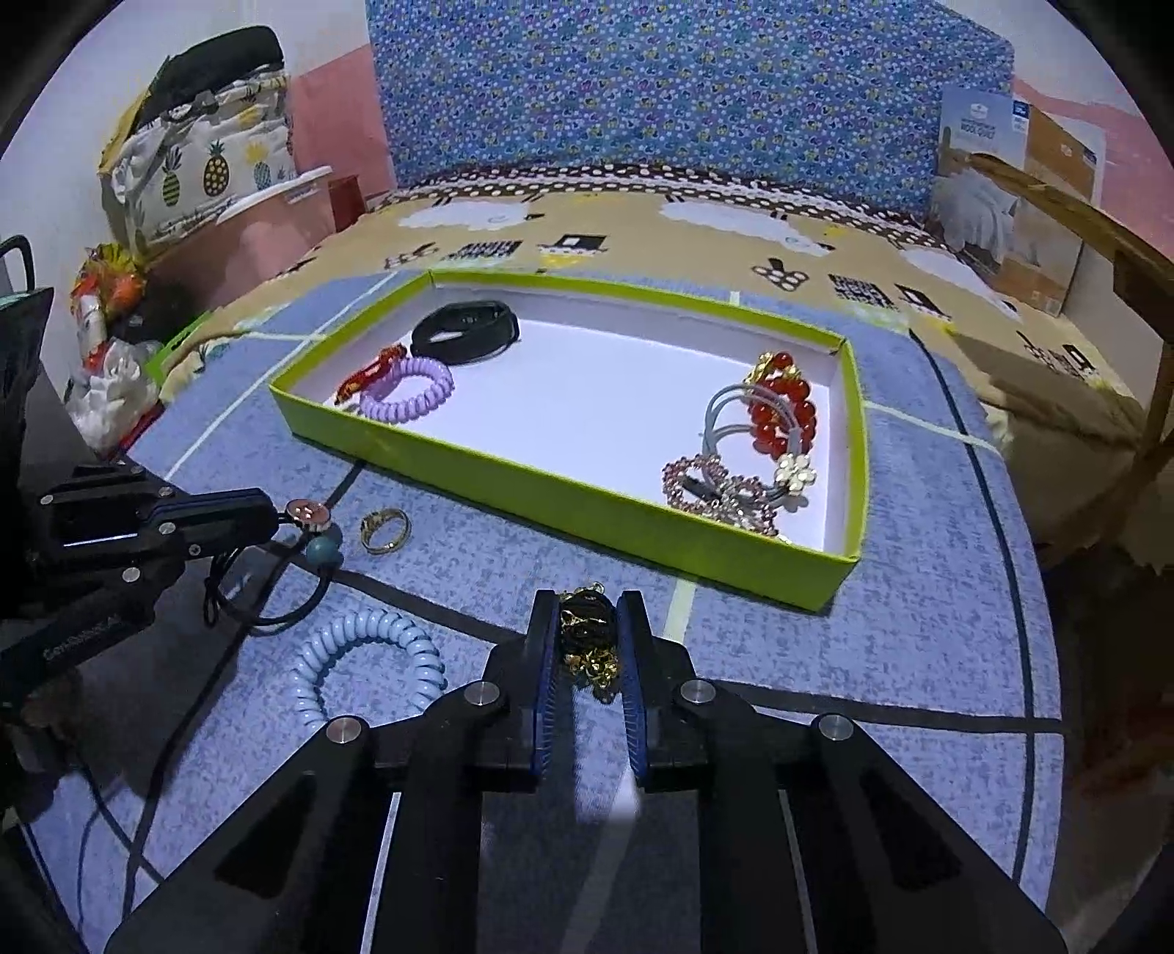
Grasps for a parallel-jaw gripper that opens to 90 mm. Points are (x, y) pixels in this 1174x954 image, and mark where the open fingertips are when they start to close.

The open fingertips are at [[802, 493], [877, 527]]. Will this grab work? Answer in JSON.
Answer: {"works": true}

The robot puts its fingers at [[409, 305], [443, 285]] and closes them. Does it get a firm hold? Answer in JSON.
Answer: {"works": false, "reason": "slips"}

